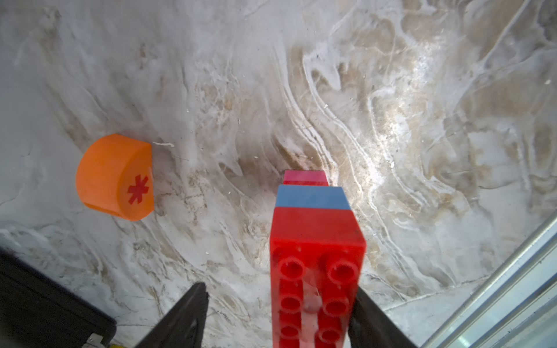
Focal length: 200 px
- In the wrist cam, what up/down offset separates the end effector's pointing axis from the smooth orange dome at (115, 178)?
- up: 1.1in
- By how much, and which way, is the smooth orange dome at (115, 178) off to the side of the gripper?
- left: 4.5in
